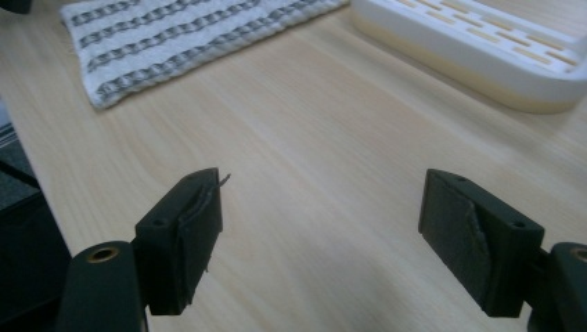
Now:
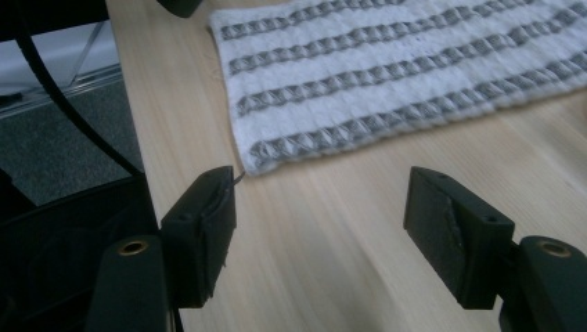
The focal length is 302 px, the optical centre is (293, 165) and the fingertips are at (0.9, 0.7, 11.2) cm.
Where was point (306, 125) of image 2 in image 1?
[140, 65]
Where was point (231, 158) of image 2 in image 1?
[86, 102]
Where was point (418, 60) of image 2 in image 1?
[230, 8]
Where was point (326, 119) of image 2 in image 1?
[156, 59]
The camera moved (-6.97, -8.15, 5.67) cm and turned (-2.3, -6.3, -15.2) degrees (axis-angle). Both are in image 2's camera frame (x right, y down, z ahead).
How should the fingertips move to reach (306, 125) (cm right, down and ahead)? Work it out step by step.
Same point in image 1: (140, 65)
Lens distortion: small
With the camera's turn undone = (140, 65) rotated by (2.3, 6.3, 15.2) degrees = (209, 25)
Disparity in y = 25 - 125 = -100 px
Pixels from centre = 25 - 165 = -140 px
Depth = (focal length * move down - pixels from centre * move ahead) / disparity = (302 * (-8.15) - (-140) * 5.67) / (-100) = (-2461.3 - (-793.8)) / (-100) = -1667.5 / (-100) = 16.7 cm
Right of the camera = (x - centre x) * depth / focal length = (306 - 293) * 16.7 / 302 = 0.7 cm
Down from the camera = (y - centre y) * depth / focal length = (125 - 165) * 16.7 / 302 = -2.2 cm
Offset = (right, down, depth) - fingertips = (0.7, -2.2, 16.7) - (0.9, 0.7, 11.2) = (-0.2, -2.9, 5.5) cm
Between the fingers? no
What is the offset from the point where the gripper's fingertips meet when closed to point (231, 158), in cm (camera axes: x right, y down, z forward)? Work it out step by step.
Same point in image 1: (86, 102)
Lens distortion: small
With the camera's turn undone = (86, 102) rotated by (2.3, 6.3, 15.2) degrees = (153, 48)
Disparity in y = 48 - 158 = -110 px
Pixels from centre = 48 - 165 = -117 px
Depth = (focal length * move down - pixels from centre * move ahead) / disparity = (302 * (-8.15) - (-117) * 5.67) / (-110) = (-2461.3 - (-663.39)) / (-110) = -1797.91 / (-110) = 16.3 cm
Right of the camera = (x - centre x) * depth / focal length = (231 - 293) * 16.3 / 302 = -3.3 cm
Down from the camera = (y - centre y) * depth / focal length = (158 - 165) * 16.3 / 302 = -0.4 cm
Offset = (right, down, depth) - fingertips = (-3.3, -0.4, 16.3) - (0.9, 0.7, 11.2) = (-4.2, -1.1, 5.1) cm
Between the fingers? no
